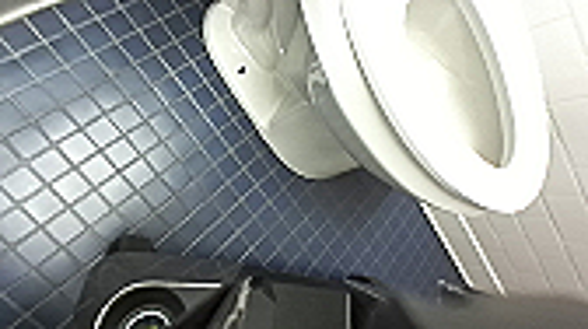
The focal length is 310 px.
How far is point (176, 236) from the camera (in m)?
0.654
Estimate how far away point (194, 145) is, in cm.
69.0
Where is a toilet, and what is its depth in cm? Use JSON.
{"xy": [383, 85], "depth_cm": 36.6}
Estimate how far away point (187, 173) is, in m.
0.677
